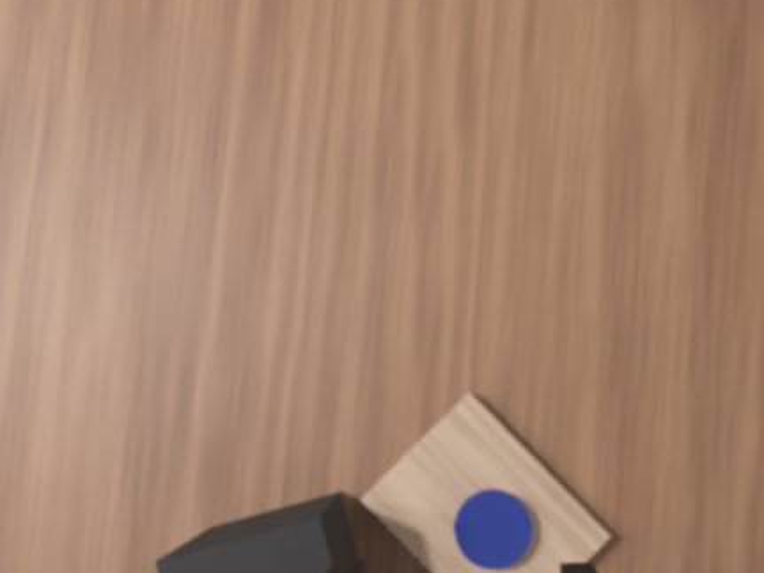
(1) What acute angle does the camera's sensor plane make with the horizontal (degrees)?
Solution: 9
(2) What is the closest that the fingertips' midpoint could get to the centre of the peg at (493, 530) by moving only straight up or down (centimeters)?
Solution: 1.7
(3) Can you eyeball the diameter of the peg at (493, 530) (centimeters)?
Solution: 2.8
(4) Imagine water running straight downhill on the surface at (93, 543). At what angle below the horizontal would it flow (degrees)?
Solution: 0
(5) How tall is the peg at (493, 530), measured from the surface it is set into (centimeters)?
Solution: 0.6
